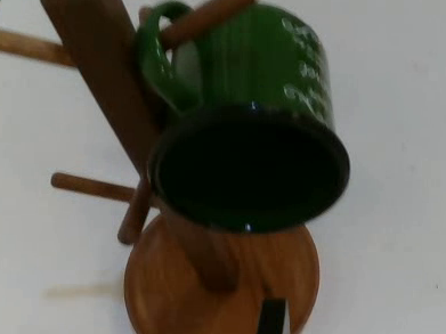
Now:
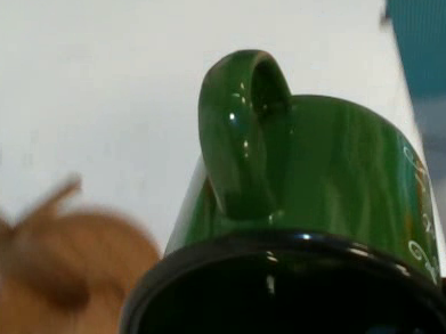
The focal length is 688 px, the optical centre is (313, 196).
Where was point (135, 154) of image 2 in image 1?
hidden
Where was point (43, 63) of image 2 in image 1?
hidden
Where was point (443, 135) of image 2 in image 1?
out of view
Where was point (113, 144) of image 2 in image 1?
hidden
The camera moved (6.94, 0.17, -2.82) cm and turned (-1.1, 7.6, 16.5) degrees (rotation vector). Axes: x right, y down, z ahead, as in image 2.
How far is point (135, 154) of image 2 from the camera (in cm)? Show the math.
In image 1: hidden, so can't triangulate
Depth ≈ 60.7 cm
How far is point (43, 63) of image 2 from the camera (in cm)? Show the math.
In image 1: hidden, so can't triangulate
Depth ≈ 66.3 cm
